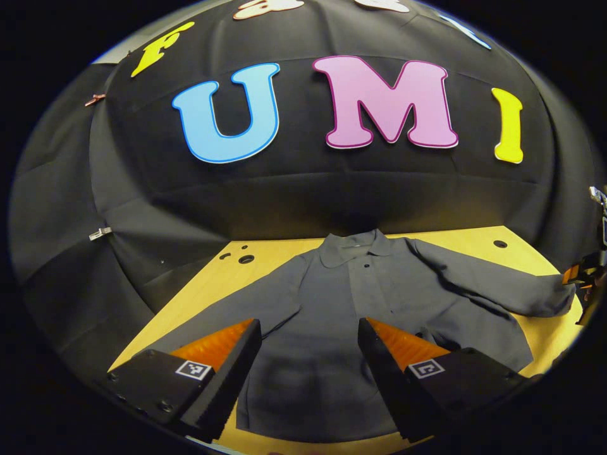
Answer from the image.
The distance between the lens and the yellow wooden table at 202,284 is 50 cm.
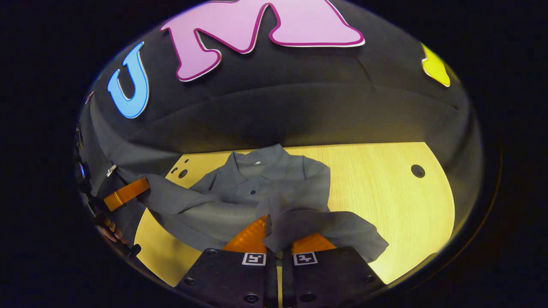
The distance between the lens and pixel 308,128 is 35 cm.
